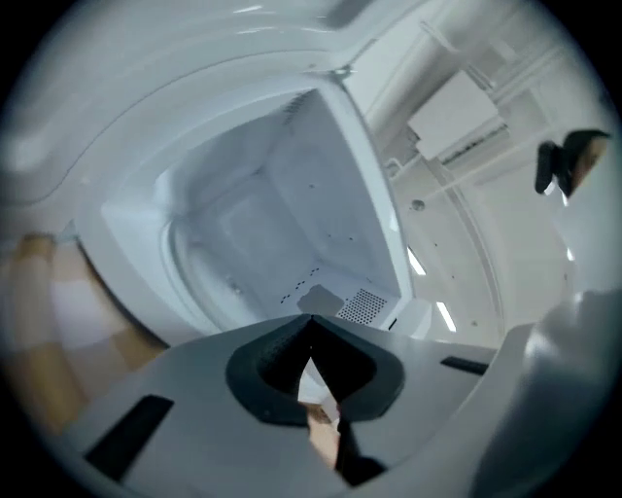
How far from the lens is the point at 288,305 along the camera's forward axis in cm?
33.2

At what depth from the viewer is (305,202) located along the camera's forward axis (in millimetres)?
283

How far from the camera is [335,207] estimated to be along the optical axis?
22.4cm

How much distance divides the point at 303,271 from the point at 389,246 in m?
0.271

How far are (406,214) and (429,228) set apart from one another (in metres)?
0.560

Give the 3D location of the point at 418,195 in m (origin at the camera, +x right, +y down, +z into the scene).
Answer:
(1.991, -0.948, 2.291)

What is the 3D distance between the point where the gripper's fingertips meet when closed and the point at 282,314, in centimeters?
24.6

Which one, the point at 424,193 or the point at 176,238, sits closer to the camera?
the point at 176,238

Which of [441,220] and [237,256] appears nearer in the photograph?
[237,256]

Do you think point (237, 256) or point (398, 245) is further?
point (237, 256)

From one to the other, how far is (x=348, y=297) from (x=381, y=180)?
0.201 metres

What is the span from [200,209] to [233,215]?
0.241ft

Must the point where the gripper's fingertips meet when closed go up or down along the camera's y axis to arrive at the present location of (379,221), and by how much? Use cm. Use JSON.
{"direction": "up", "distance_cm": 8.0}

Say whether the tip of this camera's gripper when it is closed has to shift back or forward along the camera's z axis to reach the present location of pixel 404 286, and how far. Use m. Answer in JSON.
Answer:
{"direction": "forward", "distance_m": 0.078}

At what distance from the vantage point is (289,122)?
13.1 centimetres

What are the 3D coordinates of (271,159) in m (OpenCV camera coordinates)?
(-0.069, -0.153, 0.229)

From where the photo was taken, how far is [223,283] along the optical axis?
197mm

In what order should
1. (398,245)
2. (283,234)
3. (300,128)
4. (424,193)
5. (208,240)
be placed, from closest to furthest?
(300,128) → (398,245) → (208,240) → (283,234) → (424,193)

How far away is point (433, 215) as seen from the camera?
2.315m

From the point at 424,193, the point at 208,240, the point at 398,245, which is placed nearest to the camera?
the point at 398,245

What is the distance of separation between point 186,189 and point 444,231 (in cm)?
352.3

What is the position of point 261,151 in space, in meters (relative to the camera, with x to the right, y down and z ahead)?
(-0.078, -0.151, 0.202)

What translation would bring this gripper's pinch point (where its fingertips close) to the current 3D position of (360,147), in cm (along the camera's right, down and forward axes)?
(3.6, -14.2, 0.3)

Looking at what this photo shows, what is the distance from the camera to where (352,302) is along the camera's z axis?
23.9 cm

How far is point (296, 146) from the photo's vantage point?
163 millimetres

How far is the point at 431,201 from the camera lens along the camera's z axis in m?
2.182

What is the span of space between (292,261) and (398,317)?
0.273 meters
